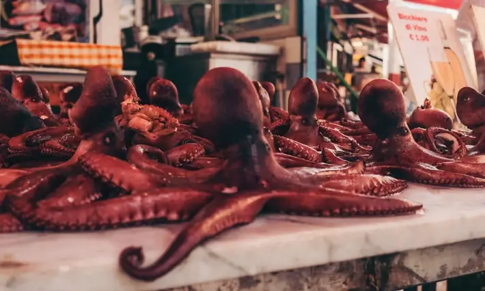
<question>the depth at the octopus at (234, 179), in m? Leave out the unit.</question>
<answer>1.39</answer>
